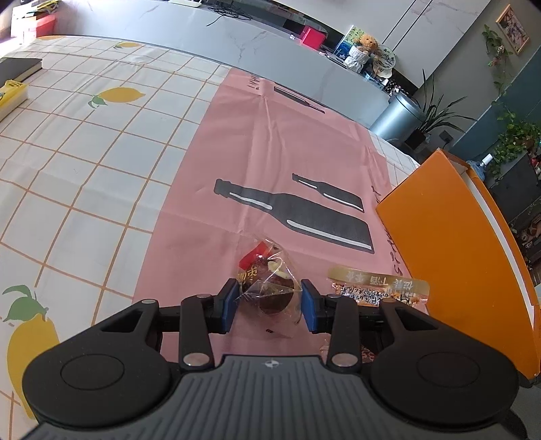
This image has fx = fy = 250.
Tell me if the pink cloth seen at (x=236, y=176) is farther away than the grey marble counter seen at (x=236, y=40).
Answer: No.
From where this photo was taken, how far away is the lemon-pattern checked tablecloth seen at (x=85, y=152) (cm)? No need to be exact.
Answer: 17 cm.
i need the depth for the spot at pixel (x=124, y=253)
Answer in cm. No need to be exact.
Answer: 15 cm.
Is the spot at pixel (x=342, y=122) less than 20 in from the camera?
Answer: Yes.
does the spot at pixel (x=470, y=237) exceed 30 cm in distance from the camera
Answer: No.
